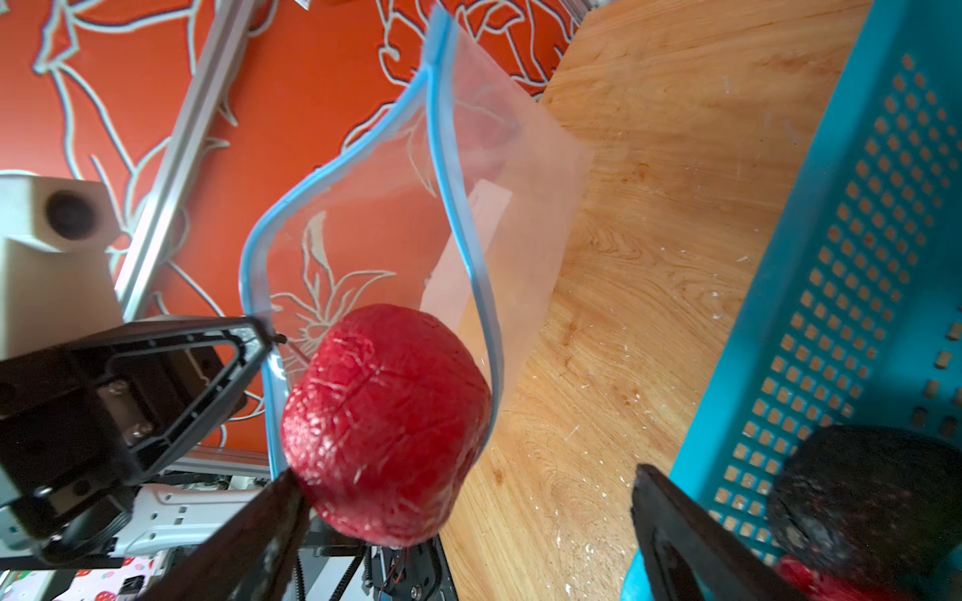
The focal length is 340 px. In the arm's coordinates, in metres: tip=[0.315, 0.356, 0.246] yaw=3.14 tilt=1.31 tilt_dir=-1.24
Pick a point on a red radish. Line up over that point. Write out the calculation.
Red radish: pixel (389, 403)
Where the gripper would land: (466, 482)
Gap right in the image ≈ 0.010 m (measured in the arm's xy plane; from this camera angle, the point appears left of the landing spot)
Gap up in the image ≈ 0.011 m
Image right, in the arm's axes = (cos(yaw), sin(yaw)) = (cos(3.14), sin(3.14)) = (-1.000, 0.002)
Image up, in the arm's axes = (-sin(yaw), cos(yaw)) = (-0.002, -1.000)
Move = gap right * image right + gap up * image up = 0.010 * (-1.000, 0.002) + 0.011 * (-0.002, -1.000) = (-0.010, -0.011) m
Target = tip + move = (0.315, 0.356) + (-0.010, -0.011) = (0.305, 0.345) m
Distance to move = sqrt((-0.010)^2 + (-0.011)^2) = 0.015 m
Lined up to begin with (within 0.02 m)? 0.015 < 0.02, so yes
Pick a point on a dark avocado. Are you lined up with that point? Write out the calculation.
Dark avocado: pixel (863, 512)
Where the gripper would land: (466, 482)
Gap right in the image ≈ 0.060 m
Gap up in the image ≈ -0.001 m
Image right, in the arm's axes = (cos(yaw), sin(yaw)) = (cos(3.14), sin(3.14)) = (-1.000, 0.002)
Image up, in the arm's axes = (-sin(yaw), cos(yaw)) = (-0.002, -1.000)
Move = gap right * image right + gap up * image up = 0.060 * (-1.000, 0.002) + (-0.001) * (-0.002, -1.000) = (-0.060, 0.001) m
Target = tip + move = (0.315, 0.356) + (-0.060, 0.001) = (0.255, 0.357) m
Distance to move = sqrt((-0.060)^2 + 0.001^2) = 0.060 m
Lined up (within 0.02 m)? 0.060 >= 0.02, so no
